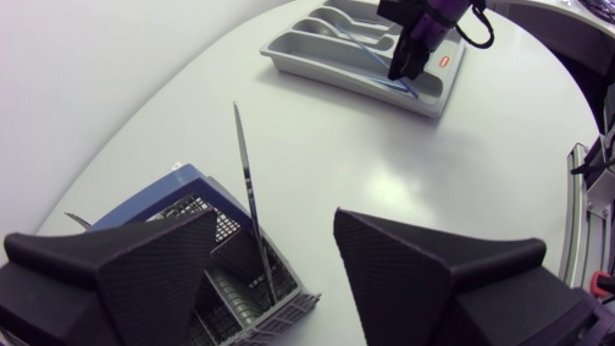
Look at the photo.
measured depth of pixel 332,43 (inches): 19
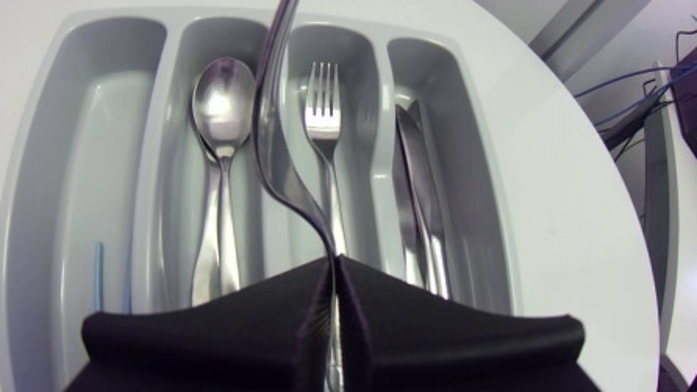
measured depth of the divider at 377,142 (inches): 8
